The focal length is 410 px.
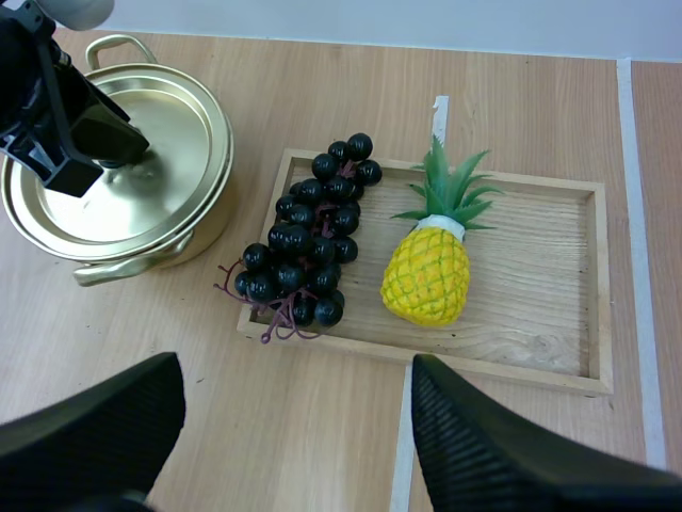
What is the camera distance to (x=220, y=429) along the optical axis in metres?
0.304

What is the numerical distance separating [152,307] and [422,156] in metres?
0.266

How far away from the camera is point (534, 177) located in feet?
1.072

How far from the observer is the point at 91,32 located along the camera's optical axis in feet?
1.510

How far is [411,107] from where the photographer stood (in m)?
0.388

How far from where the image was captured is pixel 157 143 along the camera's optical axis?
307 millimetres

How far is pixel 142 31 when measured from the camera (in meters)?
0.452

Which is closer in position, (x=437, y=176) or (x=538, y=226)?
(x=437, y=176)

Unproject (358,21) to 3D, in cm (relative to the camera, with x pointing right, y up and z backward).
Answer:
(1.2, 23.0, -39.6)

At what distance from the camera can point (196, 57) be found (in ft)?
1.424

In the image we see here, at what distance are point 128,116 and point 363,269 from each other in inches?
8.49

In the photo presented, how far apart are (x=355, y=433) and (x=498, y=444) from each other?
24.8 cm

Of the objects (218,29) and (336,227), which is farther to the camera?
(218,29)

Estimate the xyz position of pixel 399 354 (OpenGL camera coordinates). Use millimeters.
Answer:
(37, -67, -291)

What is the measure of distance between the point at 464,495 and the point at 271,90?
1.335 ft

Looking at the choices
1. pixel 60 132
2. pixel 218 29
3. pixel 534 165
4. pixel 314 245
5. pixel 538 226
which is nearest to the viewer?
pixel 60 132

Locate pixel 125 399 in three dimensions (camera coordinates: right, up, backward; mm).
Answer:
(-47, -30, -88)

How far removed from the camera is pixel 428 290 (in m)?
0.260

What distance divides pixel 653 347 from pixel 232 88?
43.0 centimetres

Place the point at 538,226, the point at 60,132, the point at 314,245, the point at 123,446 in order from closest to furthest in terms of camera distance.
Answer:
the point at 123,446, the point at 60,132, the point at 314,245, the point at 538,226

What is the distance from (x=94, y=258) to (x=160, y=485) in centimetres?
16.8

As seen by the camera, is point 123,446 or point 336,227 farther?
point 336,227

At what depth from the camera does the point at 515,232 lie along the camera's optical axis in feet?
1.077
